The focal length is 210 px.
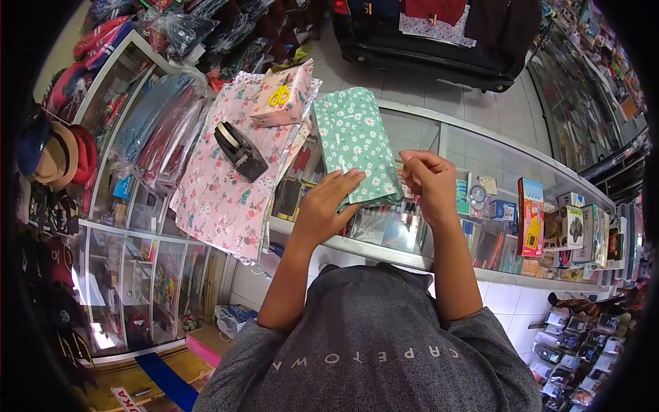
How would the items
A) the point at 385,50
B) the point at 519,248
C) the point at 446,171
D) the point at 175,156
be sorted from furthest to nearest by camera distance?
1. the point at 385,50
2. the point at 175,156
3. the point at 519,248
4. the point at 446,171

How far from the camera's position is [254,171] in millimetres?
465

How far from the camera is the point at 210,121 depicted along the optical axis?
0.54m

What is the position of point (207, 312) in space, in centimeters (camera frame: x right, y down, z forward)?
(-105.1, 89.4, 129.7)

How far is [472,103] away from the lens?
1545mm

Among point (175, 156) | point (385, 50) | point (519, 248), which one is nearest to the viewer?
point (519, 248)

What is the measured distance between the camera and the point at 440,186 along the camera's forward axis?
285 millimetres

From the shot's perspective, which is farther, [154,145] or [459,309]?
[154,145]

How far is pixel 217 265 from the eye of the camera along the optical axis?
1.41 metres

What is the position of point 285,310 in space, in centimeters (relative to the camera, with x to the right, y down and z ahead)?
(-10.2, 21.1, 36.6)

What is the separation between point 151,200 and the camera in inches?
32.65

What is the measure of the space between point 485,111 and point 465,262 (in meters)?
1.99

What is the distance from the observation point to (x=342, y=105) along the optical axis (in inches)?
16.58

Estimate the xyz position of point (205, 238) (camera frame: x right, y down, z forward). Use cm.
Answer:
(-34.3, 9.3, 46.4)

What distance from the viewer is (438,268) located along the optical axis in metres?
0.33

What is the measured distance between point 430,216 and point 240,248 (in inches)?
16.42

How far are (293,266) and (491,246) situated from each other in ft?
1.97

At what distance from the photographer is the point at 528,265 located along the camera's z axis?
1.628 ft

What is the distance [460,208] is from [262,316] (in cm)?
62.5

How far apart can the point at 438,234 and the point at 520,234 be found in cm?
26.3

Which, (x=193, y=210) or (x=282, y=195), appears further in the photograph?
(x=282, y=195)

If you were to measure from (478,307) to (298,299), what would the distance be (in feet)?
1.19

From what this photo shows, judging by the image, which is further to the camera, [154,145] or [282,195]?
[282,195]
